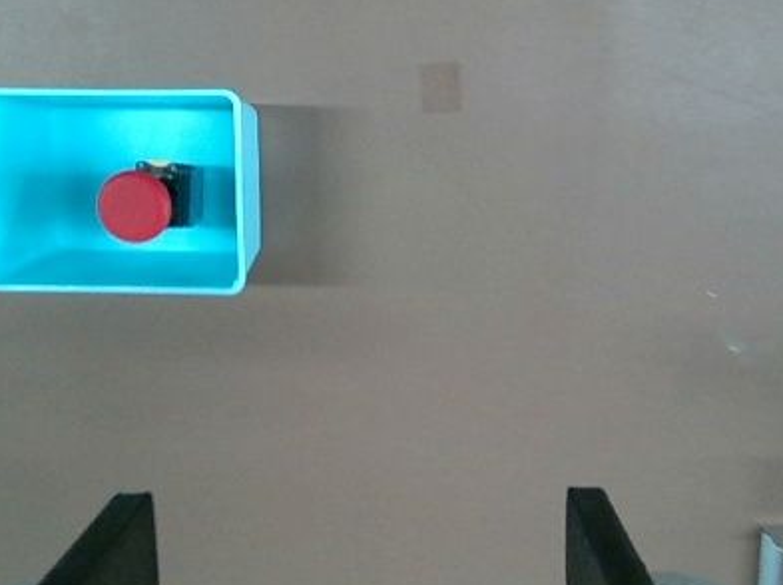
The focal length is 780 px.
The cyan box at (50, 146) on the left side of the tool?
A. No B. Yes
B
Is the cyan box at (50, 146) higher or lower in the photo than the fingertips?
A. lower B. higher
B
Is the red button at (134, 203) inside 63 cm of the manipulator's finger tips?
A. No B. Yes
B
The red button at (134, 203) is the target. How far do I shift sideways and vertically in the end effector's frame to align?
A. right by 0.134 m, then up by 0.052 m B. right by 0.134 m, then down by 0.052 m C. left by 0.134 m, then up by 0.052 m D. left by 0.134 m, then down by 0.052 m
C
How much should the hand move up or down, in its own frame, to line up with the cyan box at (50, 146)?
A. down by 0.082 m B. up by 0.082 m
B
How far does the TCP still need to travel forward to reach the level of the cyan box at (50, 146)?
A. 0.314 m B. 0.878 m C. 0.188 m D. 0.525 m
A
